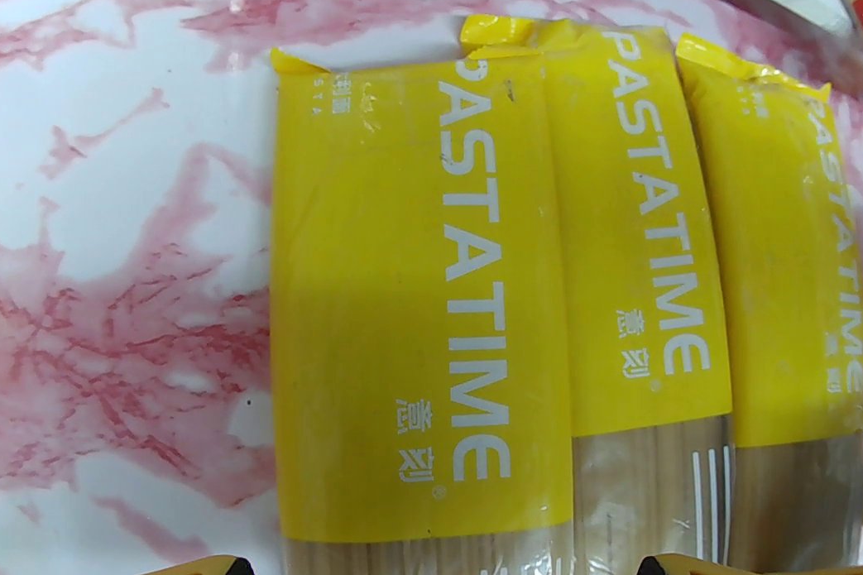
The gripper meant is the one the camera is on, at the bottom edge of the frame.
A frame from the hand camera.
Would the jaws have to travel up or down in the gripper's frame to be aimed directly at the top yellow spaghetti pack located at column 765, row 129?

In the gripper frame, the vertical direction toward the top yellow spaghetti pack located at column 765, row 129 is up.

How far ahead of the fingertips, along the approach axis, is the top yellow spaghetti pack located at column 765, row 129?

Approximately 12.2 centimetres.

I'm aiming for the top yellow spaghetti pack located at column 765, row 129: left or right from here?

It's right for the top yellow spaghetti pack located at column 765, row 129.

